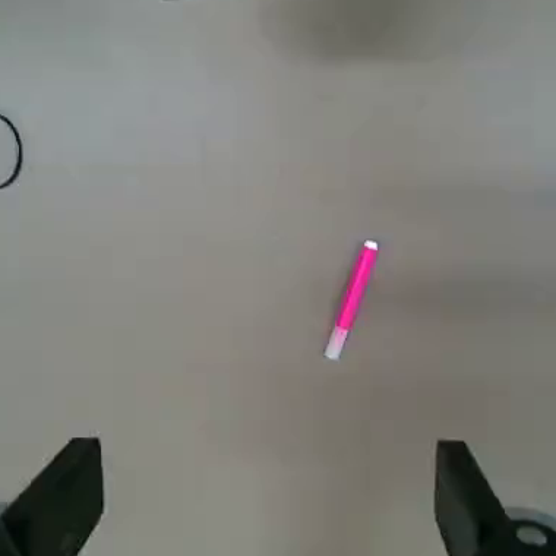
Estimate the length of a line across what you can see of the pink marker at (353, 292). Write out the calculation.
Real span ≈ 13.5 cm
Endpoints: (331, 359), (372, 240)
Apparent span = √((372 − 331)² + (359 − 240)²) = 126 px
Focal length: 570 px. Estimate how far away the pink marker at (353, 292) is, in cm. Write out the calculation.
Depth = focal length × real span / apparent span = 570 × 13.5 / 126 = 61.1 cm
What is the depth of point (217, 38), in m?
0.553
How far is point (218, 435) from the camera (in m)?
0.635
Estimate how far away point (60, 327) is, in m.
0.609
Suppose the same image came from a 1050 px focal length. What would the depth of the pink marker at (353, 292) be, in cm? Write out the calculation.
Depth = focal length × real span / apparent span = 1050 × 13.5 / 126 = 112.5 cm
